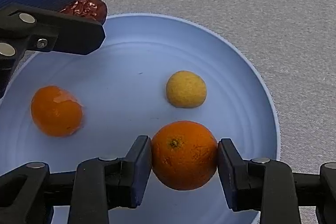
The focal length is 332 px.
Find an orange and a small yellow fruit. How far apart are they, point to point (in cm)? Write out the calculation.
Orange: at (185, 154), depth: about 14.5 cm
Small yellow fruit: at (186, 89), depth: about 22.9 cm
Difference in the image plane: about 2.4 cm
Depth difference = 22.9 - 14.5 = 8.4 cm
Total distance = sqrt(difference in the image plane^2 + depth difference^2) = sqrt(2.4^2 + 8.4^2) = 8.7 cm
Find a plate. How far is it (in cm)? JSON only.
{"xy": [118, 63], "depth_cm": 26.0}
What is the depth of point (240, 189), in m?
0.099
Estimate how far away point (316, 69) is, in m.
0.261
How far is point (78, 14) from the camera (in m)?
0.163
